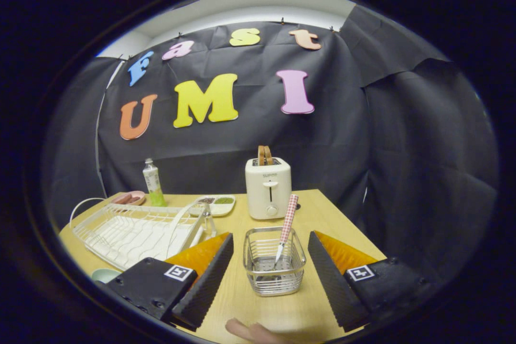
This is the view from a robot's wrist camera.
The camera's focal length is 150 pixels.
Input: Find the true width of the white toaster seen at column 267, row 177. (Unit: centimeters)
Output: 11.4
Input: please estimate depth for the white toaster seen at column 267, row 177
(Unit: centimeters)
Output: 37.7
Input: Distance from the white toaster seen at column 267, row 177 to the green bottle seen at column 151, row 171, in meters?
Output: 0.430
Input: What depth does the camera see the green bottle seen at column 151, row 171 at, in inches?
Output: 16.7
